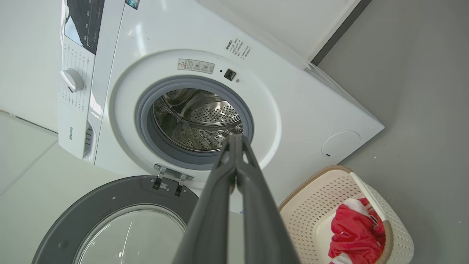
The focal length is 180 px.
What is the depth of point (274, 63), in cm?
39.4
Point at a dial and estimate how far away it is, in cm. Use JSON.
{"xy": [72, 80], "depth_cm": 41.5}
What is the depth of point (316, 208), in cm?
56.6
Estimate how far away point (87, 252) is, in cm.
43.2
